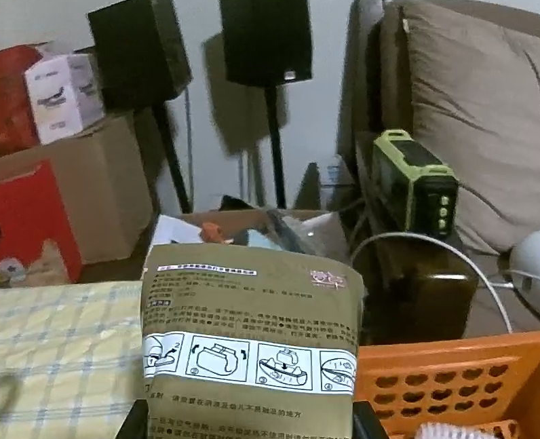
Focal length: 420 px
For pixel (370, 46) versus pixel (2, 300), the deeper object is pixel (370, 46).
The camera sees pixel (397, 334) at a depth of 41.5 centimetres.
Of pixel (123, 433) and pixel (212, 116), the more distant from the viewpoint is pixel (212, 116).
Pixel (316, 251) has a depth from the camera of 69.0 centimetres.
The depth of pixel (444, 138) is 73.1 centimetres.
